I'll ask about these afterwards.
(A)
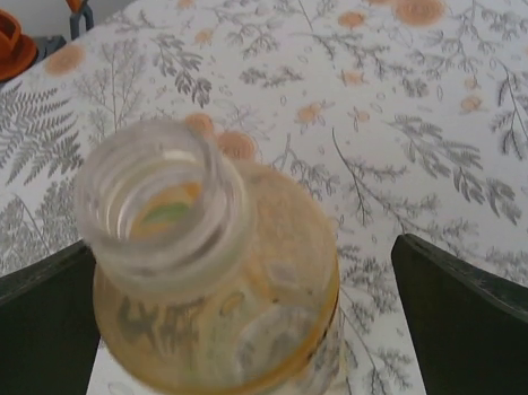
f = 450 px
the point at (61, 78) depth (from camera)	0.415 metres.
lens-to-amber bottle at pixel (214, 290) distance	0.089 metres.
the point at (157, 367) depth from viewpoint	0.097 metres.
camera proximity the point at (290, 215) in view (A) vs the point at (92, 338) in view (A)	The point at (290, 215) in view (A).
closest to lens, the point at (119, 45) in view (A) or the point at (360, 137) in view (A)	The point at (360, 137) in view (A).
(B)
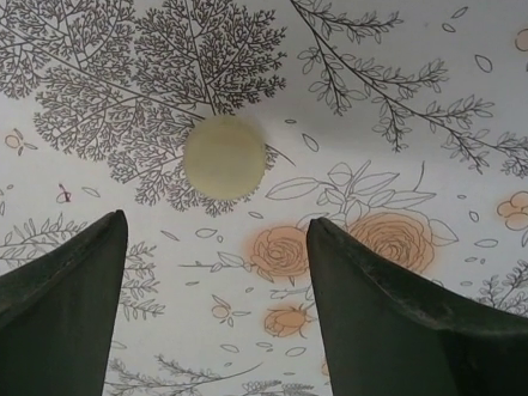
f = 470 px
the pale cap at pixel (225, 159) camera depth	0.168 metres.
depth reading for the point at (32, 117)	0.166 metres.
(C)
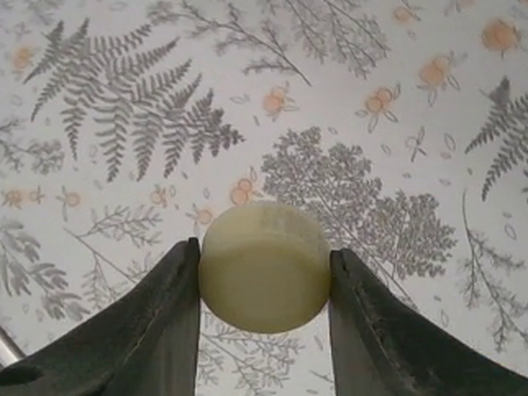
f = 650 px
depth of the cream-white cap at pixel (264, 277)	0.142 metres.
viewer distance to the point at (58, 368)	0.077 metres.
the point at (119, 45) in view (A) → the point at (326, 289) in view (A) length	0.392 metres.
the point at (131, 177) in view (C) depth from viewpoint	0.404 metres.
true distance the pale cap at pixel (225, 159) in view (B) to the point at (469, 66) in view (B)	0.088 metres.
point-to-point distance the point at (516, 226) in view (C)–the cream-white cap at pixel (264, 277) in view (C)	0.248 metres.
